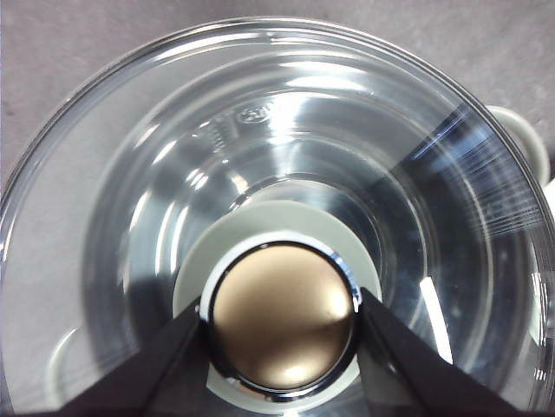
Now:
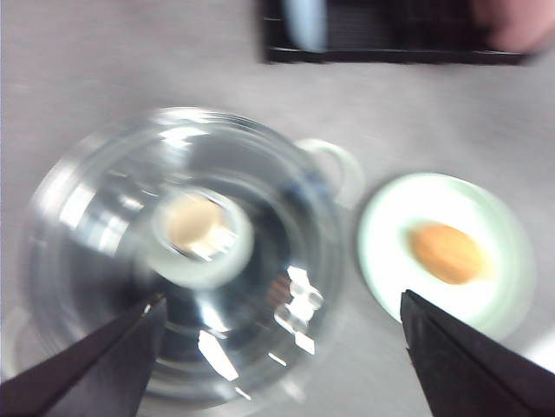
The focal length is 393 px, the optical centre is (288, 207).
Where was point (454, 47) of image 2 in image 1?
out of view
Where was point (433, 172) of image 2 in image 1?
out of view
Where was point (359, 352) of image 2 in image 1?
hidden
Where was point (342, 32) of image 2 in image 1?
out of view
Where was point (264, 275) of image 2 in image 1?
hidden
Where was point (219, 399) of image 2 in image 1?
out of view
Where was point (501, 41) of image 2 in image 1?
out of view
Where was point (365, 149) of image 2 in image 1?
[529, 105]
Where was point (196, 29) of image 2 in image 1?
out of view
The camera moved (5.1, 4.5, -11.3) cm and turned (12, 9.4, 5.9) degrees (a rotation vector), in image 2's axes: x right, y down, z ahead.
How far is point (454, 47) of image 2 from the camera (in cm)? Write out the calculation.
Same point in image 1: out of view, so can't triangulate
Depth by eye: about 56.8 cm
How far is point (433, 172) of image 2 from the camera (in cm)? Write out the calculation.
Same point in image 1: out of view, so can't triangulate
Depth by eye: about 52.9 cm
